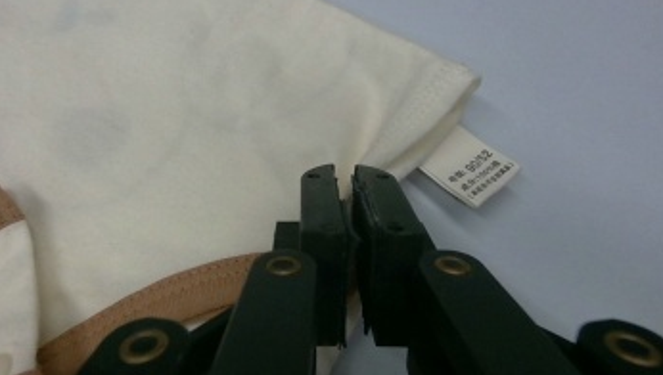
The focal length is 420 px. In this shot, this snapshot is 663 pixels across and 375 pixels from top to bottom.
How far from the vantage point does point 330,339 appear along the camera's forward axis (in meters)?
0.080

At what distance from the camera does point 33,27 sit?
0.156m

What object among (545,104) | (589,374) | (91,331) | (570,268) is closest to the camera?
(589,374)

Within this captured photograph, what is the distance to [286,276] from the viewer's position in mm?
68

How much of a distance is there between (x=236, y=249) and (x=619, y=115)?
0.126 metres

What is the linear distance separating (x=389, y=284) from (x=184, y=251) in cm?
5.6

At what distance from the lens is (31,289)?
3.77 inches

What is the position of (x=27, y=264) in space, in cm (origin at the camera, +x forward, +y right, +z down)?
(9.9, -7.5, 1.9)

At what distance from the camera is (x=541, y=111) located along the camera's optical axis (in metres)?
0.136

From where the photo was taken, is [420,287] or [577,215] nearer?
[420,287]

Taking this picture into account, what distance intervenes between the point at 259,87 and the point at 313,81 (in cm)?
1.8

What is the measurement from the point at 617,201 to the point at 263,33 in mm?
124

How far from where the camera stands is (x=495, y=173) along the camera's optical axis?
125 mm

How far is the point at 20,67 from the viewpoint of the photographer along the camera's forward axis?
147 millimetres

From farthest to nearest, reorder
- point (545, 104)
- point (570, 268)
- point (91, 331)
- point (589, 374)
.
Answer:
point (545, 104), point (570, 268), point (91, 331), point (589, 374)

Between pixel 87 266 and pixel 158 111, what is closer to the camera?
pixel 87 266

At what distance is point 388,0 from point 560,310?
0.116 metres

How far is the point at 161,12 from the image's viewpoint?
15.6 cm

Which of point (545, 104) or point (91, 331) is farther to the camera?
point (545, 104)

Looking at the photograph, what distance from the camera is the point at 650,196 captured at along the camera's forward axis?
12.6cm

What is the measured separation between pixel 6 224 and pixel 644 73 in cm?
20.2

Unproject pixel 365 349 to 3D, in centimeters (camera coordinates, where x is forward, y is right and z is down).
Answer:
(9.4, 0.7, 3.6)

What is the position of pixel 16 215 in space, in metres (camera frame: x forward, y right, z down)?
(0.109, -0.086, 0.008)
